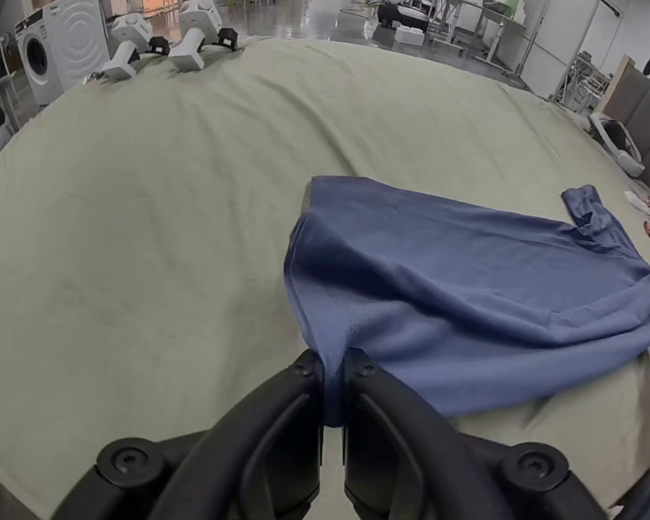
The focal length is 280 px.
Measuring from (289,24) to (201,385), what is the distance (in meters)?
3.942

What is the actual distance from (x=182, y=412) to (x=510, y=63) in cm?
437.2

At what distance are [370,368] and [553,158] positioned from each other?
26.67 inches

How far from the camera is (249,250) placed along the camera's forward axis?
0.883ft

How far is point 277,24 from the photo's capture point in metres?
2.681

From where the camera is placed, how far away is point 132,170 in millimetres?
317

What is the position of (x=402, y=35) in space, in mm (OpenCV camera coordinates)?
(885, -2562, 2408)

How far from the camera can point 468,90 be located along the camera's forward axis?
0.599 metres

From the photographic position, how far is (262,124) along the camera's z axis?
15.38 inches

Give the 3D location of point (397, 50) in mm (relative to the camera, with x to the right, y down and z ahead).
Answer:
(761, -2201, 2324)

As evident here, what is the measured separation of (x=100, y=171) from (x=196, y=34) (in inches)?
18.58

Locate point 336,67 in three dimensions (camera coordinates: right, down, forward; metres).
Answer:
(0.024, -0.463, 0.565)

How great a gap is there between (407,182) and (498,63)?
406.8 centimetres

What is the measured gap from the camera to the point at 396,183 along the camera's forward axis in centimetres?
34.2

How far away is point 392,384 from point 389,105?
20.71 inches

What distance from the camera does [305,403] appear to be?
8.1cm

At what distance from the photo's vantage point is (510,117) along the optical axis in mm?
546

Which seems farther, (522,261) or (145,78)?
(145,78)

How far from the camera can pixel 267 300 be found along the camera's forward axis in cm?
24.4

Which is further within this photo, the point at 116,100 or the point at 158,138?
the point at 116,100

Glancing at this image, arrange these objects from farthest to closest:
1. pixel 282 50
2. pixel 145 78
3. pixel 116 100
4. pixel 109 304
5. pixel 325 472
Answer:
1. pixel 282 50
2. pixel 145 78
3. pixel 116 100
4. pixel 109 304
5. pixel 325 472

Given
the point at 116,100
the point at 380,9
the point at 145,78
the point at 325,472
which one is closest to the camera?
the point at 325,472

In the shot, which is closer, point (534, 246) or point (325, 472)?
point (325, 472)
